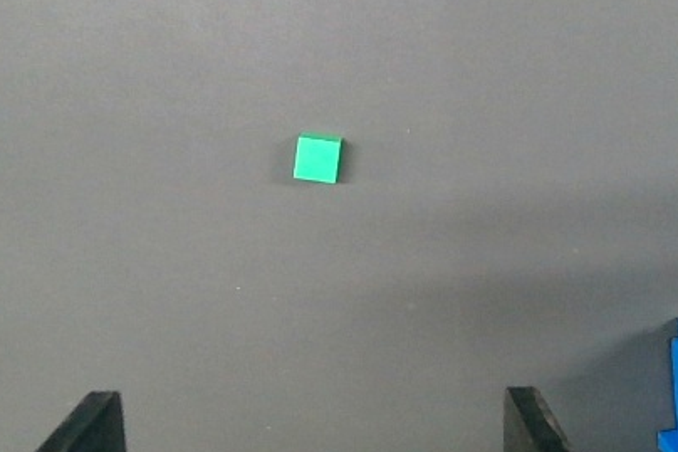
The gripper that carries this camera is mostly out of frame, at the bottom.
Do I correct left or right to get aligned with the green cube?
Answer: left
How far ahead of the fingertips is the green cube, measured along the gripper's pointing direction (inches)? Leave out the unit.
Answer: 15.2
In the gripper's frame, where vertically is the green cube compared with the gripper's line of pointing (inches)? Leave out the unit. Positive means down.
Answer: -1.9
